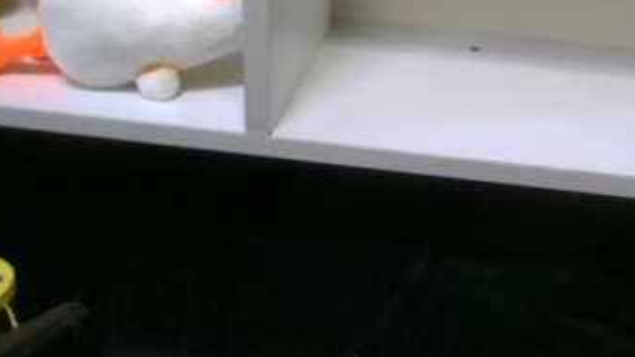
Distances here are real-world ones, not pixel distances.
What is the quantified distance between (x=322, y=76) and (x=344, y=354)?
16.9 cm

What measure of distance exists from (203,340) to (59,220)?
0.429ft

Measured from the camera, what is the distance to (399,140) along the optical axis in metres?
0.318

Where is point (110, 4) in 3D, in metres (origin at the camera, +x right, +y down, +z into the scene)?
(-0.102, -0.087, 0.317)

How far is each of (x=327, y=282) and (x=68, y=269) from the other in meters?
0.139

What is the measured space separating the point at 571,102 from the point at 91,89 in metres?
0.279

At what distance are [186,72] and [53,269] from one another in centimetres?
12.7

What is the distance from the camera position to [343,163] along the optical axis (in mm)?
308

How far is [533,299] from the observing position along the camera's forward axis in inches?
12.98

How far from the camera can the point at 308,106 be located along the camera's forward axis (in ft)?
1.137

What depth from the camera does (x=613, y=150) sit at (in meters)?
0.316

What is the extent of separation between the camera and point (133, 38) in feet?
1.053

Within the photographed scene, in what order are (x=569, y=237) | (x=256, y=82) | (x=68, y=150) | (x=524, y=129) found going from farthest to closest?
(x=68, y=150) > (x=569, y=237) > (x=524, y=129) > (x=256, y=82)

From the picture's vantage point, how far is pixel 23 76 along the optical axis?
0.360 meters

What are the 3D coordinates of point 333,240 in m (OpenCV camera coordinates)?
(0.011, 0.036, 0.372)

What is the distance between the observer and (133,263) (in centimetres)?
35.8

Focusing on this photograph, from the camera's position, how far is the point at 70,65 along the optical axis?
0.337 meters

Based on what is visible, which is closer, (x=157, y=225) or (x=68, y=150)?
(x=157, y=225)

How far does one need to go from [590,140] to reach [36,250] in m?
0.311

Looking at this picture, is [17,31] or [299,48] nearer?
[299,48]

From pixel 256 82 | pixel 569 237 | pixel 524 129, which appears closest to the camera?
pixel 256 82

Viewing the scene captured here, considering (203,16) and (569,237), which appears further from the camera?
(569,237)

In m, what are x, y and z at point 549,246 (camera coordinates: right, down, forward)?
(0.140, 0.041, 0.363)
